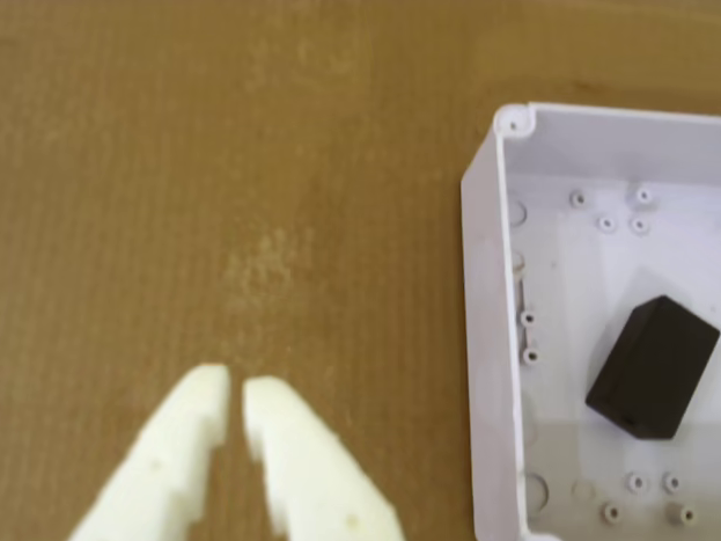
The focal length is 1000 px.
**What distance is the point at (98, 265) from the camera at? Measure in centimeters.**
The distance from the camera to the point at (98, 265) is 25.0 centimeters.

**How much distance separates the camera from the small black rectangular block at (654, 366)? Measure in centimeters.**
From the lens, the small black rectangular block at (654, 366) is about 24.5 centimeters away.

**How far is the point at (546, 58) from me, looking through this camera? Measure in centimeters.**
Seen from the camera, the point at (546, 58) lies at a depth of 27.1 centimeters.

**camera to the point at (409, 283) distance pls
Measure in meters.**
From the lens, the point at (409, 283) is about 0.258 meters away.

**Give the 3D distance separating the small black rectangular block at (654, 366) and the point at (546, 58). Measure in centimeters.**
The distance of the small black rectangular block at (654, 366) from the point at (546, 58) is about 8.8 centimeters.

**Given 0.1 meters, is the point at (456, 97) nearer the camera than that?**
No.

